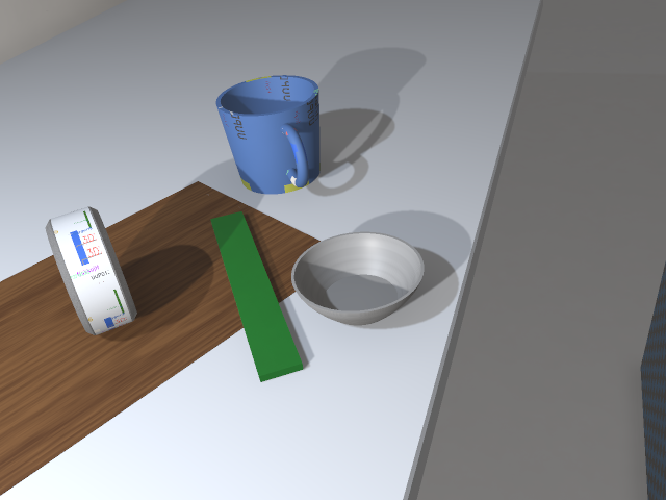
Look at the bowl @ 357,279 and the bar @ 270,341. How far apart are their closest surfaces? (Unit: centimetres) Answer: 1.9
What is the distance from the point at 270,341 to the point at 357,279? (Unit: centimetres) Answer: 8.5
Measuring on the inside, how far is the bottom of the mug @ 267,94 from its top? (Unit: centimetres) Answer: 7.7
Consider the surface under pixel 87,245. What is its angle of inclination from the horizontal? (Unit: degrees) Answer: 36
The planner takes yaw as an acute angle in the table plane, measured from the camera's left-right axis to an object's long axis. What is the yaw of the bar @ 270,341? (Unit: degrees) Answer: 72
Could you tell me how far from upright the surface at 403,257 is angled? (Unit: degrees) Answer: 32
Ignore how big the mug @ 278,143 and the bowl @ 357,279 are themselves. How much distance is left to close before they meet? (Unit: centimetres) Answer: 8.4
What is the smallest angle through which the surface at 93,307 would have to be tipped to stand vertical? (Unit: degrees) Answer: 0
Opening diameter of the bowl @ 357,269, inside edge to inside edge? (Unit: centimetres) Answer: 8.7
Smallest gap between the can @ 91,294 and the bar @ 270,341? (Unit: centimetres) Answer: 6.8
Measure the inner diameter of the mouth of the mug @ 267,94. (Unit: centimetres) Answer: 8.5
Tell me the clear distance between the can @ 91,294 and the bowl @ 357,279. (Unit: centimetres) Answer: 10.6
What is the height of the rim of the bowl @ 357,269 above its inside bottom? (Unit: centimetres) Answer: 2.5
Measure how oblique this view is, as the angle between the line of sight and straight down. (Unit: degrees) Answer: 55
